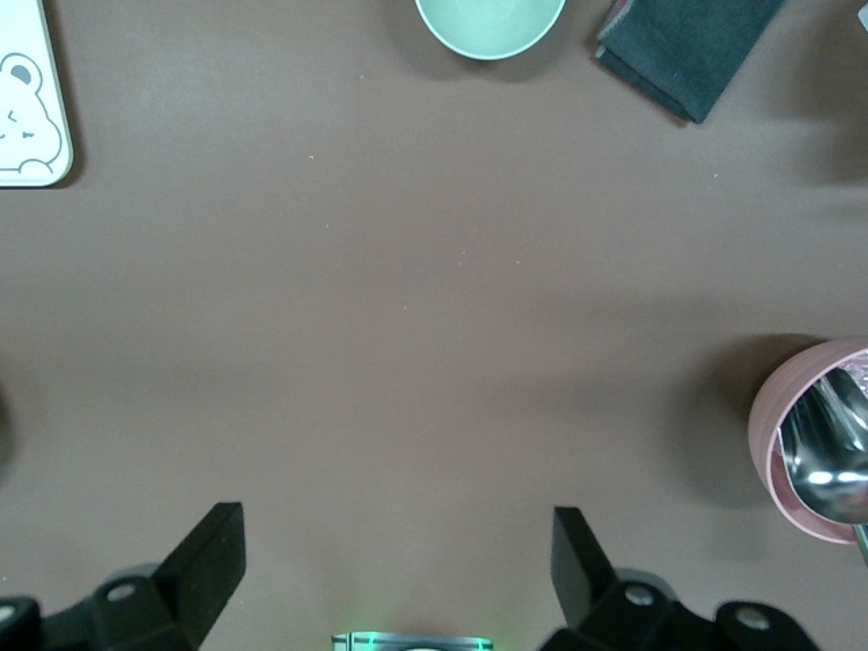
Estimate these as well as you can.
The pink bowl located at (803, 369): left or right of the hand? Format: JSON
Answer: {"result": "right"}
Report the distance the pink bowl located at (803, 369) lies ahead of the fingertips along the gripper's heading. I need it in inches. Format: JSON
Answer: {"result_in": 11.3}
